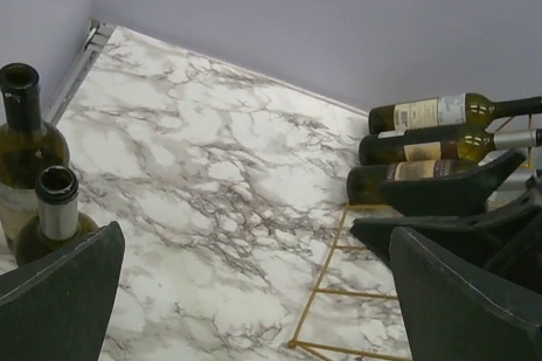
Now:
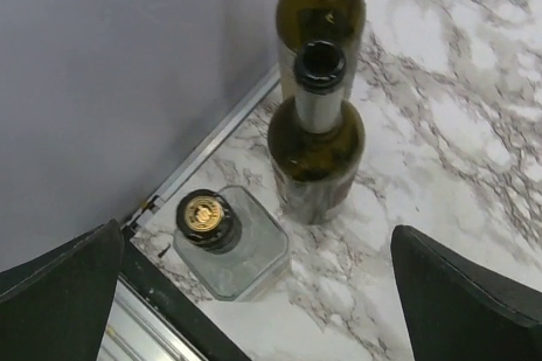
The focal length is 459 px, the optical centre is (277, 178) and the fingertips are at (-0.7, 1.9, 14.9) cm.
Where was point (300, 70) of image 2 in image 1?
[43, 190]
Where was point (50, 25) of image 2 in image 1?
out of view
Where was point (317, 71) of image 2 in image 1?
[55, 188]
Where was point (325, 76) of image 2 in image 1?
[62, 190]
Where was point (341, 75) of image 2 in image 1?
[75, 187]
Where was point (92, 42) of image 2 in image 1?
out of view
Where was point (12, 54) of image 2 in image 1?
out of view
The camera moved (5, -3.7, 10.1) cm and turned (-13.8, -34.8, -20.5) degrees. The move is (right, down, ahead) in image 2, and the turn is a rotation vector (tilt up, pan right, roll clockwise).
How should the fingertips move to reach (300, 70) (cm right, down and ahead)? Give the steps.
In image 1: (43, 190)
Lens distortion: small
Without the rotation = (43, 190) rotated by (13.8, 34.8, 20.5) degrees = (362, 52)
Parallax in x = 362 − 300 = 62 px
Pixels from centre = 362 − 277 = 85 px
Depth = (focal length × move right − pixels from centre × move ahead) / parallax = (459 × 5 − 85 × 10.1) / 62 = (2295 − 858.5) / 62 = 1436.5 / 62 = 23.2 cm
Right of the camera = (x − centre x) × depth / focal length = (300 − 277) × 23.2 / 459 = 1.2 cm
Down from the camera = (y − centre y) × depth / focal length = (70 − 178) × 23.2 / 459 = -5.5 cm
Offset = (right, down, depth) − fingertips = (1.2, -5.5, 23.2) − (-0.7, 1.9, 14.9) = (1.9, -7.4, 8.3) cm
Between the fingers? no
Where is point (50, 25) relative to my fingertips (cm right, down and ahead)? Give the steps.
In image 1: out of view, so can't triangulate
Estimated depth ≈ 29.3 cm
Right of the camera ≈ -14.6 cm
Down from the camera ≈ -9.9 cm
Offset = (right, down, depth) − fingertips = (-14.6, -9.9, 29.3) − (-0.7, 1.9, 14.9) = (-13.9, -11.8, 14.4) cm
Between the fingers? no
